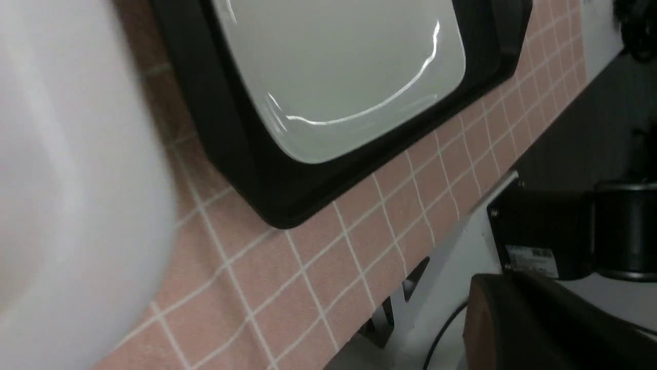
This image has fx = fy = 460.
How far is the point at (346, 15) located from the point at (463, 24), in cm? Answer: ~15.4 centimeters
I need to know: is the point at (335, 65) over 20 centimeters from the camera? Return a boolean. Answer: true
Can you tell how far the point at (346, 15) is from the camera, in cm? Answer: ~35.5 centimeters
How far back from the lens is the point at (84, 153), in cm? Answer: ~8.9 centimeters
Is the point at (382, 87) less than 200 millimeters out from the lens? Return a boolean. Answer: false
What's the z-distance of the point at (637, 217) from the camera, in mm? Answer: ~441 millimeters
